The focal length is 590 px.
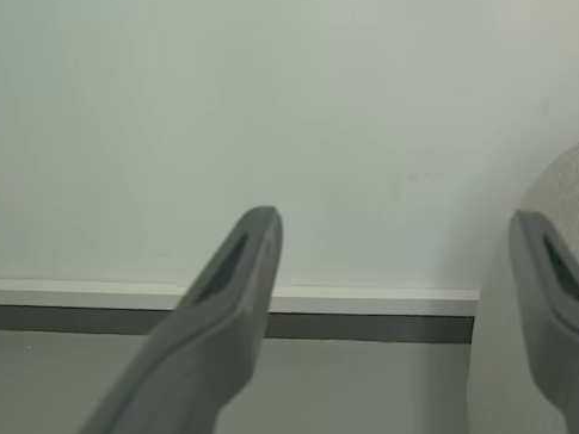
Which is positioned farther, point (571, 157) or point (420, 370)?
point (420, 370)

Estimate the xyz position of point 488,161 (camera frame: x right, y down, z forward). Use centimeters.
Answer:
(17.1, -4.8, 48.3)

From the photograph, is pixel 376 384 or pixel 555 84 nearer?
pixel 555 84

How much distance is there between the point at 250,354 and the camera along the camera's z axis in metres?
0.090

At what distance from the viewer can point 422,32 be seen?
428 mm

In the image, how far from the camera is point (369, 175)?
51.2 cm

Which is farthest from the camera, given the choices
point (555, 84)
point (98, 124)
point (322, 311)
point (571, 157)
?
point (322, 311)

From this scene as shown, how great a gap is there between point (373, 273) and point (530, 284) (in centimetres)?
49.8

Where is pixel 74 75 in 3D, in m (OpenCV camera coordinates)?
(-0.170, -0.115, 0.502)

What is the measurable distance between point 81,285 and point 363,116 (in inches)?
13.54

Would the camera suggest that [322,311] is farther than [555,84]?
Yes

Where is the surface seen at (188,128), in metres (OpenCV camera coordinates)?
(-0.084, -0.076, 0.514)

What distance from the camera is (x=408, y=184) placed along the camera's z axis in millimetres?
512

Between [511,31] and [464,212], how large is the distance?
0.569 ft

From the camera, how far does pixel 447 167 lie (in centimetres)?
49.5

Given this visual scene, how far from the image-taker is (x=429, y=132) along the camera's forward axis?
0.477 metres

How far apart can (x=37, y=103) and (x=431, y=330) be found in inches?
16.62

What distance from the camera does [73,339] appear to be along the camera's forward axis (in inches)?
26.03

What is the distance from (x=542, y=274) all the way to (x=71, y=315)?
0.646 meters

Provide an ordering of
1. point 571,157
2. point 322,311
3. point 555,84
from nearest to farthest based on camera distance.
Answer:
point 571,157, point 555,84, point 322,311

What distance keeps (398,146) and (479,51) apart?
0.106m

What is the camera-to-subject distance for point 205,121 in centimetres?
50.6

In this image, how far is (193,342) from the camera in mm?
82
